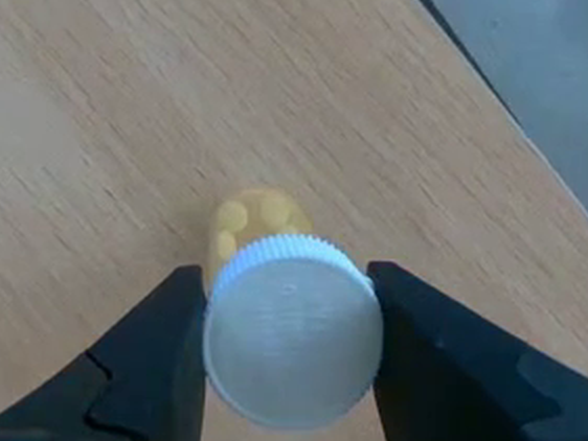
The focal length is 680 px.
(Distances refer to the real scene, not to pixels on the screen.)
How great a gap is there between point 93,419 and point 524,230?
0.448 ft

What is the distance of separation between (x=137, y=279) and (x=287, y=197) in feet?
0.13

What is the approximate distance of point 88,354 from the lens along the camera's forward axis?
7.3cm

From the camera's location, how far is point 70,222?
152mm

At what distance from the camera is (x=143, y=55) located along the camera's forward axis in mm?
153

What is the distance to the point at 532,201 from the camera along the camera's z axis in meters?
0.17

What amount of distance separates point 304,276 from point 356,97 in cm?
8.4

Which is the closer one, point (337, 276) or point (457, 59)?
point (337, 276)

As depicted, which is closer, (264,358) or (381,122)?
(264,358)

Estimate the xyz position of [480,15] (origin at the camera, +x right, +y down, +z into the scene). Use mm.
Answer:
(319, -355, 1184)

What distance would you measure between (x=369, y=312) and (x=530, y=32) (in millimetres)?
1227

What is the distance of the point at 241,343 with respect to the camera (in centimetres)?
8.9

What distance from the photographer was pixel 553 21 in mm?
1212

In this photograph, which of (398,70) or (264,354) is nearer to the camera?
(264,354)

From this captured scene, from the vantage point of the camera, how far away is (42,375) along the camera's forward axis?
5.99 inches

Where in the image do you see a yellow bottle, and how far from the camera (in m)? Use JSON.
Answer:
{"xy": [291, 329], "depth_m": 0.090}

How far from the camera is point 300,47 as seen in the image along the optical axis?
0.16 metres

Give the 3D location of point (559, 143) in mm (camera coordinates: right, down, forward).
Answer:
(458, -137, 1220)
